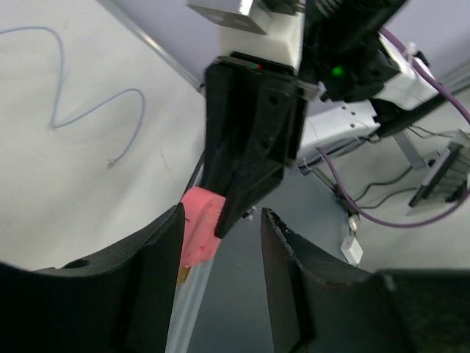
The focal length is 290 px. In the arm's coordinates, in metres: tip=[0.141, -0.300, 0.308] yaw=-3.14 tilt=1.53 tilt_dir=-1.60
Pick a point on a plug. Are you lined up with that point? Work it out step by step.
Plug: at (200, 224)
Spot straight below the gripper: (65, 307)
Error right in the picture ≈ 0.013 m
Error up in the picture ≈ 0.014 m
Picture right, in the arm's axes = (cos(yaw), sin(yaw)) = (cos(-3.14), sin(-3.14)) = (-1.000, -0.002)
Picture up, in the arm's axes = (-sin(yaw), cos(yaw)) = (0.002, -1.000)
Move = error right · picture right + error up · picture up = 0.013 · (-1.000, -0.002) + 0.014 · (0.002, -1.000) = (-0.013, -0.014) m
Goal = tip + move = (0.141, -0.300) + (-0.013, -0.014) = (0.128, -0.314) m
Distance to move = √((-0.013)² + (-0.014)²) = 0.019 m
Lined up (within 0.02 m)? 0.019 < 0.02, so yes
